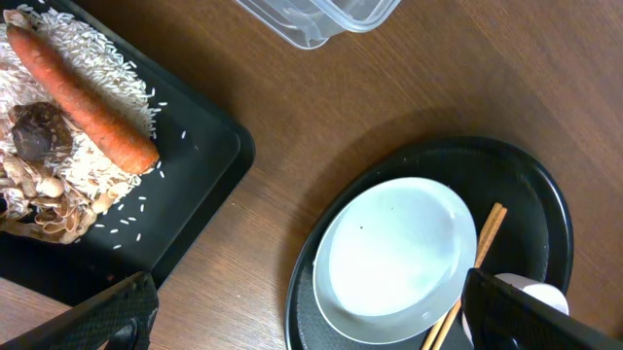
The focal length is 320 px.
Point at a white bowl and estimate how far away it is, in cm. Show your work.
Position in the image: (396, 253)
Edge pixels: (330, 325), (459, 196)
Size in the image = √((459 - 330)² + (325 - 196)²) = 182 px
True size ≈ 19.0 cm
Distance = focal length × true size / size in the image = 320 × 19.0 / 182 = 33.4 cm
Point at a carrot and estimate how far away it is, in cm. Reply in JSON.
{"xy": [127, 146], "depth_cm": 22.7}
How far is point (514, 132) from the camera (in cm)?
35.6
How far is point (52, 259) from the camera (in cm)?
25.6
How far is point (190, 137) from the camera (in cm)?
26.8
